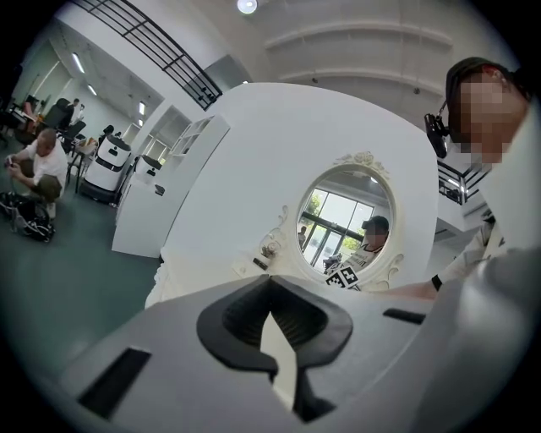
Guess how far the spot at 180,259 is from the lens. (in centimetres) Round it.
41 cm
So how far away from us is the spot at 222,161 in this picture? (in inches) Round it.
47 in
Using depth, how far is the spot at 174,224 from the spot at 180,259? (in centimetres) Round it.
113 cm
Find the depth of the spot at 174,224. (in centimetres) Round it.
126 cm
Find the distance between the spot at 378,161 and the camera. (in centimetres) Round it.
51 cm
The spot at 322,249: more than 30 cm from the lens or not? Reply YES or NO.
YES
